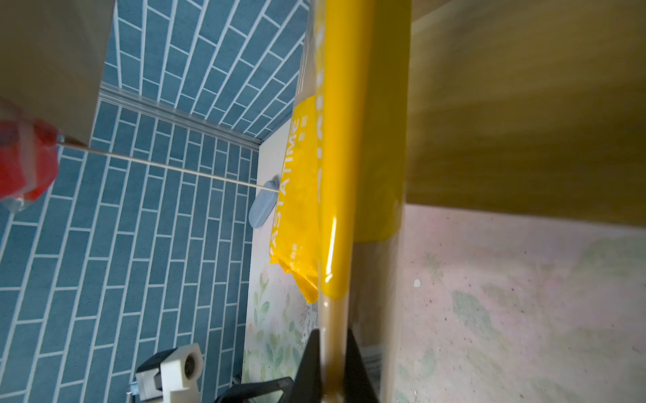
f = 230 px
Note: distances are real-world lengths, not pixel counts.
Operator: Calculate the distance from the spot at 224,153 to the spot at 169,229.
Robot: 28.2 cm
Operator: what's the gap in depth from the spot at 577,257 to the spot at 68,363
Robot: 29.5 cm
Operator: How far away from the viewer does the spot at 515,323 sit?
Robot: 22.1 cm
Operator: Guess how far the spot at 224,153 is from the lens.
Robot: 77.8 cm
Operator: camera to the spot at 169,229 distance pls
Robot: 64.8 cm
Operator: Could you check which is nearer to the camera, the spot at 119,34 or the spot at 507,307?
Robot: the spot at 507,307
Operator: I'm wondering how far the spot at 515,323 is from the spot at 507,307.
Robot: 1.4 cm
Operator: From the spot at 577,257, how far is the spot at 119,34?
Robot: 77.8 cm
